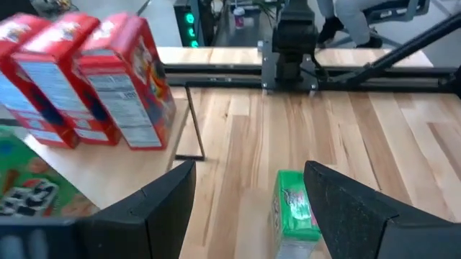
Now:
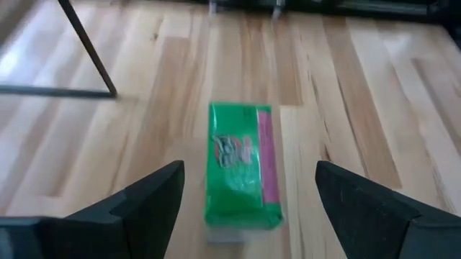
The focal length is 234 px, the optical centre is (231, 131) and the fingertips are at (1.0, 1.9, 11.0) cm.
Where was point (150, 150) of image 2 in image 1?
[230, 197]
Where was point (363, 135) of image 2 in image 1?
[386, 186]
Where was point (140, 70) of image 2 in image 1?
[218, 141]
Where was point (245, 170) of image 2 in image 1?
[302, 208]
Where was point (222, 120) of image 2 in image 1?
[286, 181]
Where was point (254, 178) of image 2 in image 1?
[307, 214]
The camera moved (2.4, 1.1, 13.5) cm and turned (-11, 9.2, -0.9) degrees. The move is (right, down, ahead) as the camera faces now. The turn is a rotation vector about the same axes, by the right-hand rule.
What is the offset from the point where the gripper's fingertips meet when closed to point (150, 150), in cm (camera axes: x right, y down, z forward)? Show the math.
Match in image 1: (230, 197)
Lens distortion: small
Without the rotation = (230, 197) rotated by (11, -9.2, 0.9) degrees = (192, 151)
Shift in x = 192 - 150 = 42 px
Pixels from centre = 192 - 231 = -39 px
Depth = (focal length * move right - pixels from centre * move ahead) / shift = (234 * 2.4 - (-39) * 13.5) / 42 = (561.6 - (-526.5)) / 42 = 1088.1 / 42 = 25.9 cm
Right of the camera = (x - centre x) * depth / focal length = (150 - 231) * 25.9 / 234 = -9.0 cm
Down from the camera = (y - centre y) * depth / focal length = (150 - 131) * 25.9 / 234 = 2.1 cm
Offset = (right, down, depth) - fingertips = (-9.0, 2.1, 25.9) - (1.0, 1.9, 11.0) = (-10.0, 0.2, 14.9) cm
Between the fingers? no
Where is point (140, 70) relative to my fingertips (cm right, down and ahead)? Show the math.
Match in image 1: (218, 141)
Lens distortion: small
Without the rotation = (218, 141) rotated by (11, -9.2, 0.9) degrees = (179, 95)
Shift in x = 179 - 140 = 39 px
Pixels from centre = 179 - 231 = -52 px
Depth = (focal length * move right - pixels from centre * move ahead) / shift = (234 * 2.4 - (-52) * 13.5) / 39 = (561.6 - (-702)) / 39 = 1263.6 / 39 = 32.4 cm
Right of the camera ~ -12.8 cm
Down from the camera ~ -8.4 cm
Offset = (right, down, depth) - fingertips = (-12.8, -8.4, 32.4) - (1.0, 1.9, 11.0) = (-13.8, -10.3, 21.4) cm
Between the fingers? no
